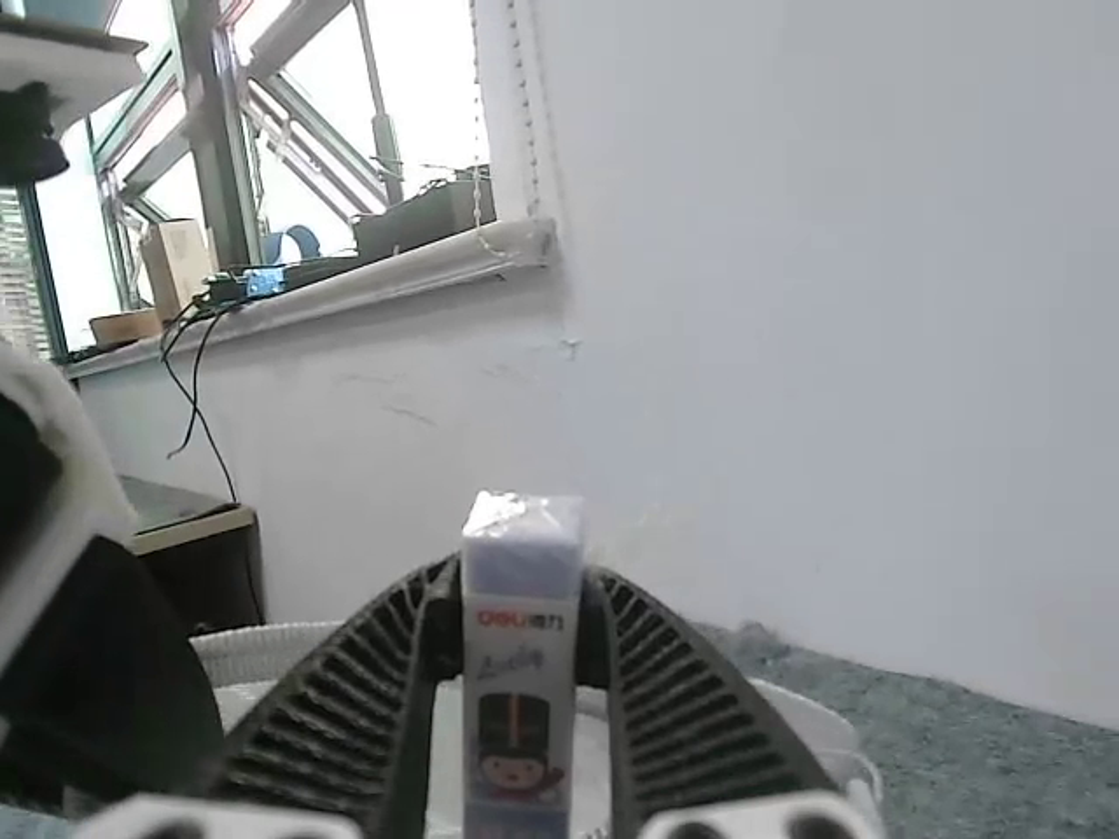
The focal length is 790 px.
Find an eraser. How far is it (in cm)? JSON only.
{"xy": [520, 701], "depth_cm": 12.0}
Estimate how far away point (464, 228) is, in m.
0.59
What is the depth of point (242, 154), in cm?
118.4
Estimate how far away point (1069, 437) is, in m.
0.32
